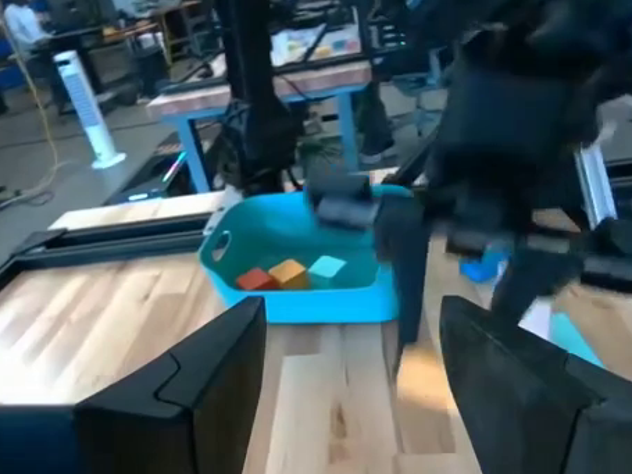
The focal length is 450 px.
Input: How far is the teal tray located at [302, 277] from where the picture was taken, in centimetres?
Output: 46 cm.
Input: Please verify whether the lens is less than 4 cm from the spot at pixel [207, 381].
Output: No.
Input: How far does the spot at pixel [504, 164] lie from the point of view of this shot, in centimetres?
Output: 20 cm.
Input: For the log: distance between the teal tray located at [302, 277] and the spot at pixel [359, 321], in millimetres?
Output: 77 mm.
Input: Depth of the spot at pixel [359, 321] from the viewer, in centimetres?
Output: 42 cm.
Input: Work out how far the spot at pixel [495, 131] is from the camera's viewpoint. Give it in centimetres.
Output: 19 cm.
